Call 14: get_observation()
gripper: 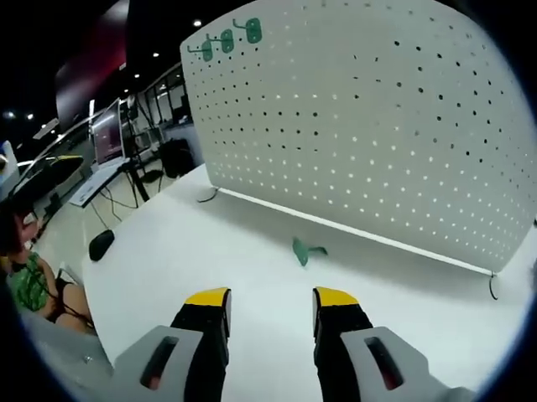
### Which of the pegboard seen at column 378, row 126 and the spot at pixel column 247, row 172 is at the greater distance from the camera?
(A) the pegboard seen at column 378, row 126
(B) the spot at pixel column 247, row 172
(B)

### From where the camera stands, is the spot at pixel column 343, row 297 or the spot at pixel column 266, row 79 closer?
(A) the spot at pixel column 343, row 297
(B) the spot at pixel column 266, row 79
(A)

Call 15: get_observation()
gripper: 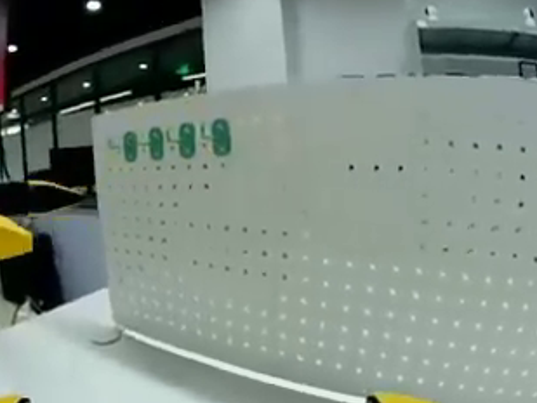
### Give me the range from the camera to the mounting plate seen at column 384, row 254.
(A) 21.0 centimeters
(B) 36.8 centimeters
(B)

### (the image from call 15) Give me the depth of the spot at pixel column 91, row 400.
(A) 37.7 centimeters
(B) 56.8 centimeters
(A)

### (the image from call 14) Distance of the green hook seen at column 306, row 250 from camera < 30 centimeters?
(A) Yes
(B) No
(A)

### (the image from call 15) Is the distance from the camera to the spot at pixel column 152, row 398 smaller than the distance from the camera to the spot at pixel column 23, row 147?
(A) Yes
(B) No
(A)

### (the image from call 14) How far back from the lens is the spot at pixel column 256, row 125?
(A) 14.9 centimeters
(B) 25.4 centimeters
(B)

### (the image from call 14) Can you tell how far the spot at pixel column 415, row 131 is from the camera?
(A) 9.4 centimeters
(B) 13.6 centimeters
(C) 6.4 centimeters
(B)

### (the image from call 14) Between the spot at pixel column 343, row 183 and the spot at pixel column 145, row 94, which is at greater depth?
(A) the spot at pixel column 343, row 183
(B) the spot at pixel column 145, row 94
(B)

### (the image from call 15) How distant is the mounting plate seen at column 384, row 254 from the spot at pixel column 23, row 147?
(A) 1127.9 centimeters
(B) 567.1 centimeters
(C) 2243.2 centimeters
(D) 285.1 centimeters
(B)

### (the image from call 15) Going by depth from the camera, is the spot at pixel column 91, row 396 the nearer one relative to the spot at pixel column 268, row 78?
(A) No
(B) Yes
(B)

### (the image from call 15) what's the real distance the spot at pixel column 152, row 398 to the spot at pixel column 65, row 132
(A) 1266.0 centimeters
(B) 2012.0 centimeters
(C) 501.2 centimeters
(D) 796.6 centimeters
(C)

